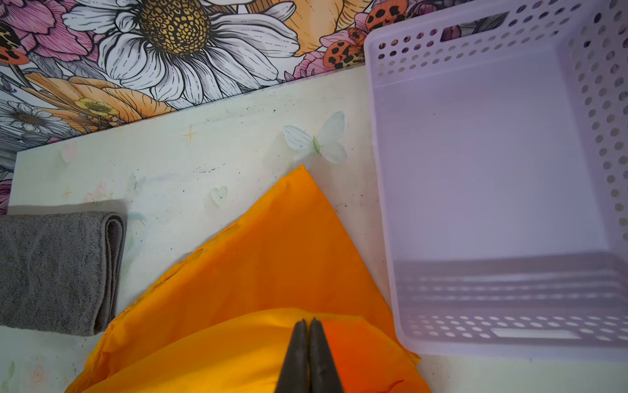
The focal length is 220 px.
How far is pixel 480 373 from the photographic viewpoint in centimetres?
26.1

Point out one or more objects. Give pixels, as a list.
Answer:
- lavender basket (382, 169)

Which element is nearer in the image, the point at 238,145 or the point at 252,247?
the point at 252,247

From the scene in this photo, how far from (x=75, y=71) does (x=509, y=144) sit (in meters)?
0.652

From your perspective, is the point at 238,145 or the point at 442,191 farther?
the point at 238,145

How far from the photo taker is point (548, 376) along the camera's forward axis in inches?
9.70

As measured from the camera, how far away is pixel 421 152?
12.18 inches

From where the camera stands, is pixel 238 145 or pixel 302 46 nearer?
pixel 302 46

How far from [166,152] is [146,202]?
0.099 metres

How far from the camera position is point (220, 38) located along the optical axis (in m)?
0.316

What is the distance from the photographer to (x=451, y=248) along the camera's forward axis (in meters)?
0.284

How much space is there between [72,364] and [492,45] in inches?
33.16

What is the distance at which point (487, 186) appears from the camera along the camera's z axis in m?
0.284

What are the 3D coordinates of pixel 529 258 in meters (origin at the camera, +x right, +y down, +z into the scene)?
(0.266, 0.056, 0.263)

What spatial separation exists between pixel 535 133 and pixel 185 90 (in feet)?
1.792

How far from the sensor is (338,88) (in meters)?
0.358

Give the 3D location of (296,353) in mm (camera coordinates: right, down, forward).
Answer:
(-4, 45, 72)

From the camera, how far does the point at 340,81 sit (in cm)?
35.9
